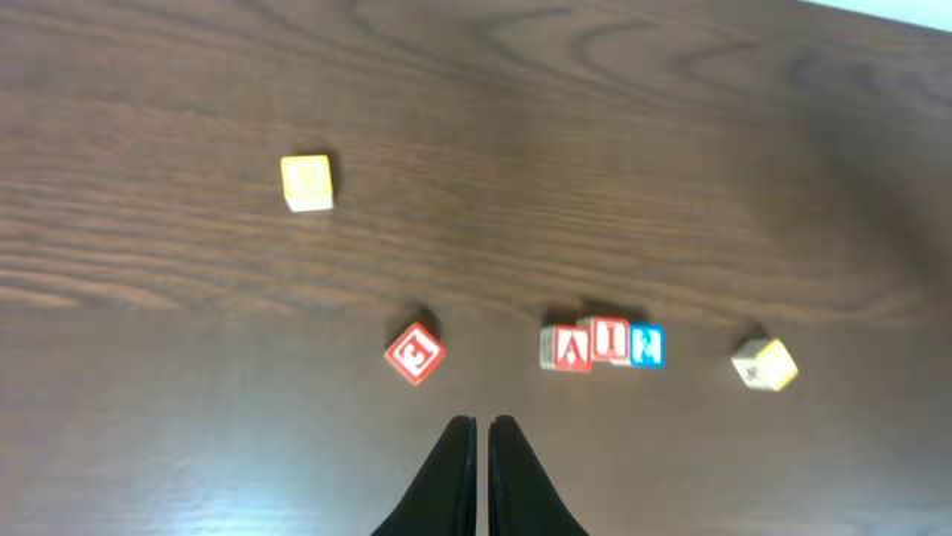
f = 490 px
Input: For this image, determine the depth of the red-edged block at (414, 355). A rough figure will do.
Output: Roughly 13 in.
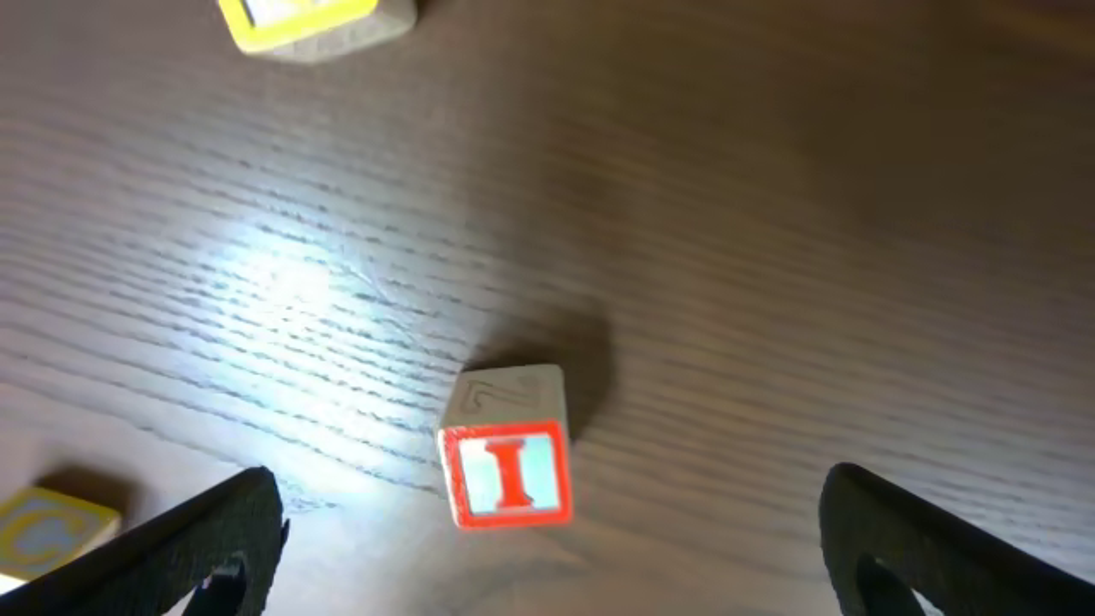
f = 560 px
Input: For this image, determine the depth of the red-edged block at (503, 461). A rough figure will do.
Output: Roughly 5 in.
